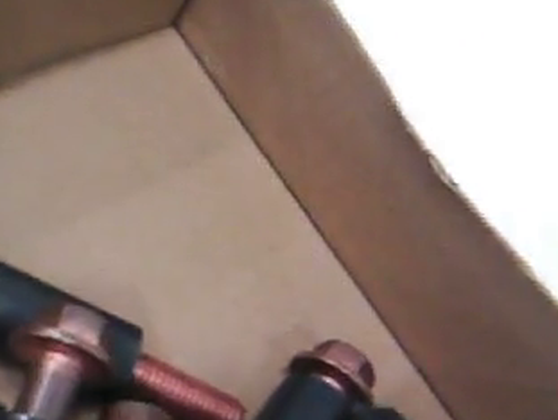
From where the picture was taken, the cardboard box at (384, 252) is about 21.3 centimetres away.
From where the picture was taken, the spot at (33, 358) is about 16.1 centimetres away.
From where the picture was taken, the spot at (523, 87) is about 29.2 centimetres away.
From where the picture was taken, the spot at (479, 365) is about 20.8 centimetres away.
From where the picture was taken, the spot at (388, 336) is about 22.3 centimetres away.
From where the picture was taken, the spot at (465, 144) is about 26.8 centimetres away.
